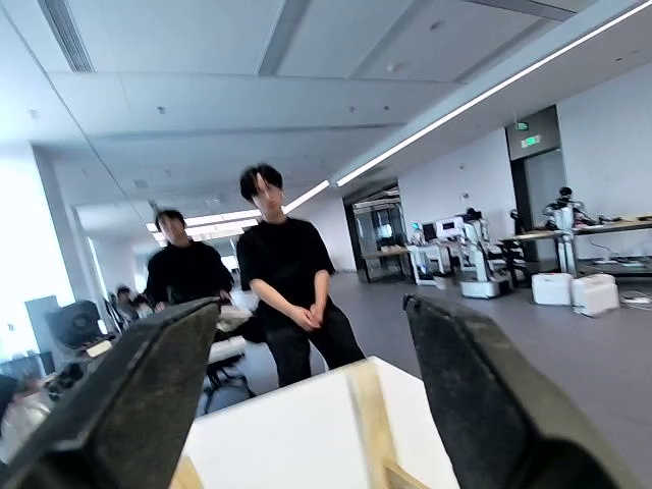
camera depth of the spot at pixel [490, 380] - 60 millimetres
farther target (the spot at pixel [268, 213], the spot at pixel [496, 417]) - The spot at pixel [268, 213]
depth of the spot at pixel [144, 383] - 61 millimetres
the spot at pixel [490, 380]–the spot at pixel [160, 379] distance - 67 millimetres
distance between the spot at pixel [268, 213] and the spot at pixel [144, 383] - 1292 millimetres
